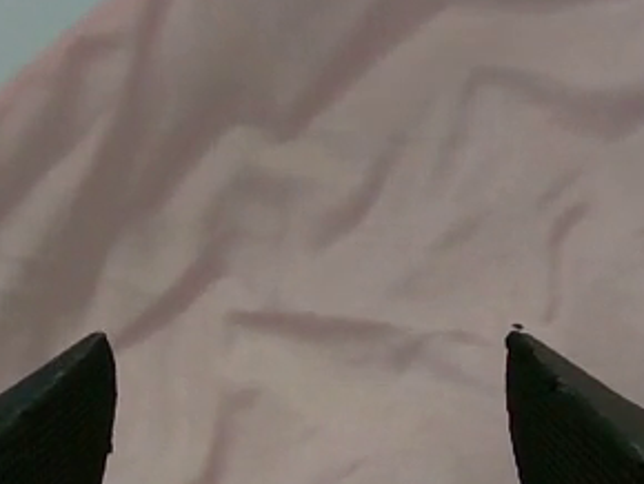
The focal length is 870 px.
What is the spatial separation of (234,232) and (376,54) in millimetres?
100

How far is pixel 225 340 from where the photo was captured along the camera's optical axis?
0.373 meters

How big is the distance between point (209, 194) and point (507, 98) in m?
0.135

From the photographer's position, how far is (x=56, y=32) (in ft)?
1.346

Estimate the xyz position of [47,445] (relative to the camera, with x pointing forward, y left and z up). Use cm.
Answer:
(10.8, 3.4, -2.5)

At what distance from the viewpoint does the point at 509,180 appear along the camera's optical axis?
361mm

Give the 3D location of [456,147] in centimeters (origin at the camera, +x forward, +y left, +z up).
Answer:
(36.8, -5.7, 4.0)

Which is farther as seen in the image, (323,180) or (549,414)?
(323,180)

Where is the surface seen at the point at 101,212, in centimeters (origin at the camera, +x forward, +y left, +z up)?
(39.2, 10.0, 1.4)

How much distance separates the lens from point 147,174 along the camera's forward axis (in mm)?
391

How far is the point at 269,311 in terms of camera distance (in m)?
0.372

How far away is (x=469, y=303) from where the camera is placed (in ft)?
1.171

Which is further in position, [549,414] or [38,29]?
[38,29]

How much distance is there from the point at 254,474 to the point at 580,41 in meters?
0.228

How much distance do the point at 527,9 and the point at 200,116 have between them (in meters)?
0.151

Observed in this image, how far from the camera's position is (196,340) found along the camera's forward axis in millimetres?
376

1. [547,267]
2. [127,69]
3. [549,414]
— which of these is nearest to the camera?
[549,414]

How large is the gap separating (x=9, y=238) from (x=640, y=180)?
27.8 cm

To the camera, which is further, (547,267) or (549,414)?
(547,267)

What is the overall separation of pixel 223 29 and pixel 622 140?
0.598ft

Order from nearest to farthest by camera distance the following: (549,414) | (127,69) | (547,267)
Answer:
1. (549,414)
2. (547,267)
3. (127,69)

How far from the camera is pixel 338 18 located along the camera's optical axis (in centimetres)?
38.6

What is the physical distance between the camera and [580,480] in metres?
0.103
